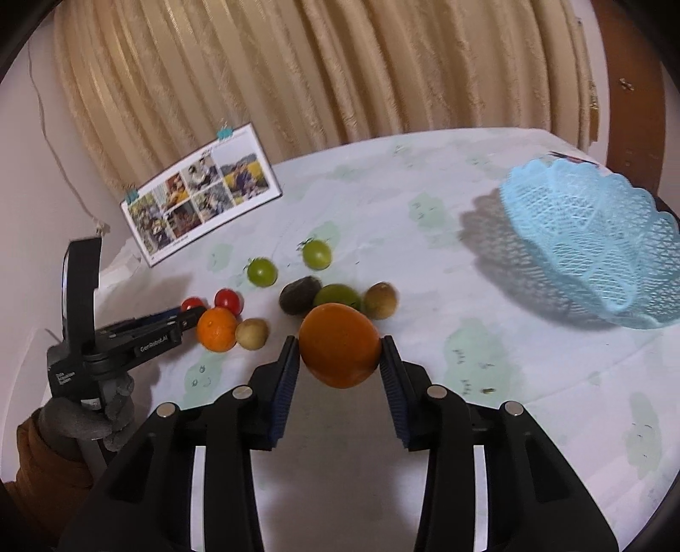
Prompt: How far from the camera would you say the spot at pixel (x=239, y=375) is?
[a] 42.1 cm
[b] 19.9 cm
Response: b

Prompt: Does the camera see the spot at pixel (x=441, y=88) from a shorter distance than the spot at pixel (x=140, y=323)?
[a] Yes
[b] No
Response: b

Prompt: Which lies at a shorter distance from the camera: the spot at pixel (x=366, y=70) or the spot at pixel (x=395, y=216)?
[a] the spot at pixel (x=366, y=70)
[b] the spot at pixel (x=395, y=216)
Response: b

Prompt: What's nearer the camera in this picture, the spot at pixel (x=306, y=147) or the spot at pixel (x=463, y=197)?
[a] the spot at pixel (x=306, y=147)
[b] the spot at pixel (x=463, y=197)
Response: b

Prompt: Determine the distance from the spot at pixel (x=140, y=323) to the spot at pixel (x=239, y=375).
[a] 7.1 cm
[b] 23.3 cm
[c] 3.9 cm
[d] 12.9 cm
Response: d

